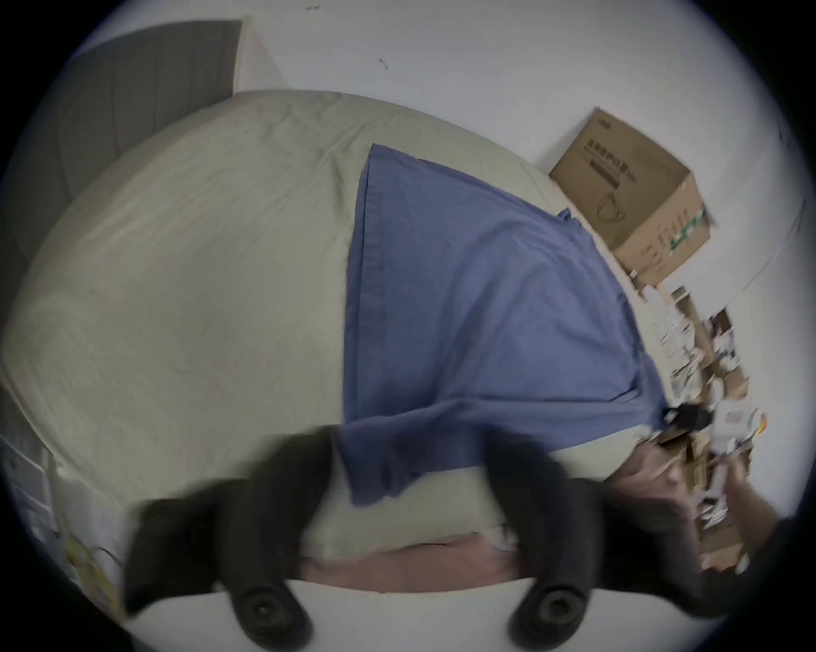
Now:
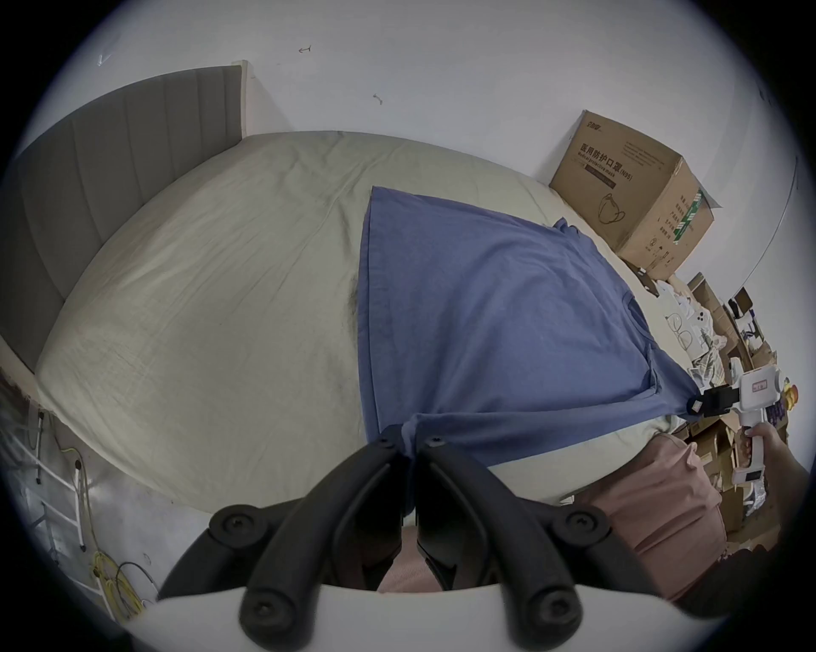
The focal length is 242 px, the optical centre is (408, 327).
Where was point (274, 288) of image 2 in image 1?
[246, 245]
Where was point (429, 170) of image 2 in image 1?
[432, 139]
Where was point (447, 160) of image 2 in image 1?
[450, 133]
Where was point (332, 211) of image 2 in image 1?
[324, 164]
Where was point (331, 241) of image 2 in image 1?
[321, 195]
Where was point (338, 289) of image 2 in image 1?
[326, 250]
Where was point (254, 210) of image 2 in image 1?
[235, 159]
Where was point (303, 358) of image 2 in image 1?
[277, 337]
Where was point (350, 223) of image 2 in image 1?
[345, 179]
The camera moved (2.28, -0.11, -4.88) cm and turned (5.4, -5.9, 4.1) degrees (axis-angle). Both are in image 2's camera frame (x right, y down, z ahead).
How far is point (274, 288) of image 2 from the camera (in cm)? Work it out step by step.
Same point in image 1: (246, 245)
Lens distortion: too large to triangulate
Depth by eye ≈ 23.9 cm
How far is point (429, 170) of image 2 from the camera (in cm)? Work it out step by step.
Same point in image 1: (432, 139)
Lens distortion: too large to triangulate
Depth by eye ≈ 57.3 cm
